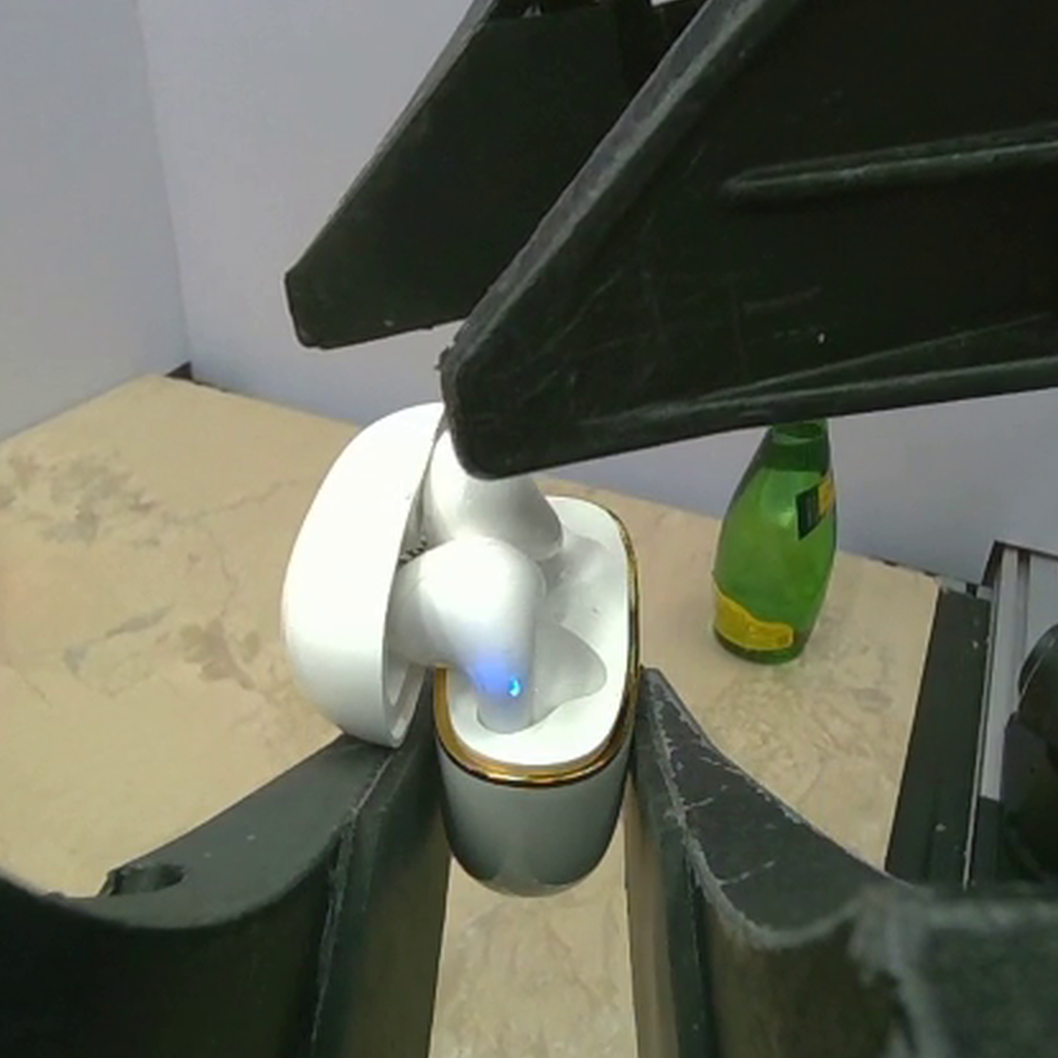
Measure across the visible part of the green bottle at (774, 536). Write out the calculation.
Physical span ≈ 6.5 cm
Edge pixels: (722, 527), (835, 548)
Span in the image = √((835 - 722)² + (548 - 527)²) = 115 px
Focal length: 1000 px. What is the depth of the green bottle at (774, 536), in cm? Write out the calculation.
Distance = focal length × physical span / span in the image = 1000 × 6.5 / 115 = 56.5 cm
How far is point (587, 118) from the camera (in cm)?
17.9
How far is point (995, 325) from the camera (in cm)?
11.1
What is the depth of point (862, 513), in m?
0.753
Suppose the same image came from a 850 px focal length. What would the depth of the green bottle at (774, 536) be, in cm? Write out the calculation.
Distance = focal length × physical span / span in the image = 850 × 6.5 / 115 = 48.0 cm
